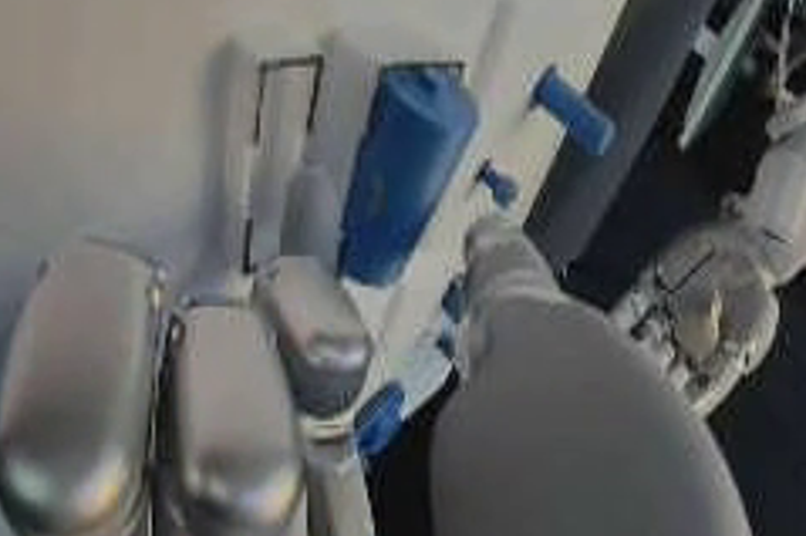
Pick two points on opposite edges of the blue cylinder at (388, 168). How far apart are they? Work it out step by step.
Real span ≈ 2.8 cm
Edge pixels: (355, 159), (446, 185)
Span in pixels = √((446 - 355)² + (185 - 159)²) = 95 px
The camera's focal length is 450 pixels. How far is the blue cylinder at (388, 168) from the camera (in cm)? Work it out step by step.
Depth = focal length · real span / span in pixels = 450 · 2.8 / 95 = 13.3 cm
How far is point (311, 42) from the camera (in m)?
0.116
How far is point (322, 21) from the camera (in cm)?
11.4
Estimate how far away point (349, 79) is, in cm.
11.6
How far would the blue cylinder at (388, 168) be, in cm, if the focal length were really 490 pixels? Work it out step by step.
Depth = focal length · real span / span in pixels = 490 · 2.8 / 95 = 14.4 cm
